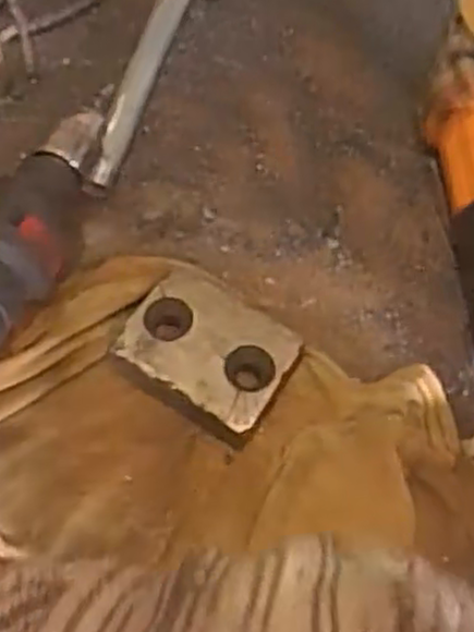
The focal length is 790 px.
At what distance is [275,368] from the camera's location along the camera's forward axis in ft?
1.603

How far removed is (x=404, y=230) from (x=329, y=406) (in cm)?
14.9

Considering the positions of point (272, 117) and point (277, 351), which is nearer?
point (277, 351)

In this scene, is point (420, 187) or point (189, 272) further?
point (420, 187)

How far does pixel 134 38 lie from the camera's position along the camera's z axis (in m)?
0.610

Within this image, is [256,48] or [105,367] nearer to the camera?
[105,367]

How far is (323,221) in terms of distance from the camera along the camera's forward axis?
57.0 cm

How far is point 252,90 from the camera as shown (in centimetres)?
60.7

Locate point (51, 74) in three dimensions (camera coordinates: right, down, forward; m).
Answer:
(-0.143, -0.187, 0.596)

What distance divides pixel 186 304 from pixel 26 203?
0.380 ft

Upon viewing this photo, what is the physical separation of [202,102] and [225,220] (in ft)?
0.347

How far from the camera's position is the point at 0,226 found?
469 millimetres

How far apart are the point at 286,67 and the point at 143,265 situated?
0.703 feet

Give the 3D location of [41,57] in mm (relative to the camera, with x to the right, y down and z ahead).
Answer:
(-152, -202, 600)

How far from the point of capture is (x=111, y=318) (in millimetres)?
510

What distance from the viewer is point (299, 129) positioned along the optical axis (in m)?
0.595

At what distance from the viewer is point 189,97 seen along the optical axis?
0.606m

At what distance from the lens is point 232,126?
0.588m

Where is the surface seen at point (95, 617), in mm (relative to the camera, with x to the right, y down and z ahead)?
(-33, 69, 198)

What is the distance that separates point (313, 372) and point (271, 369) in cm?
3.6

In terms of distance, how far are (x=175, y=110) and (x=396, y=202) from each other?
7.22 inches
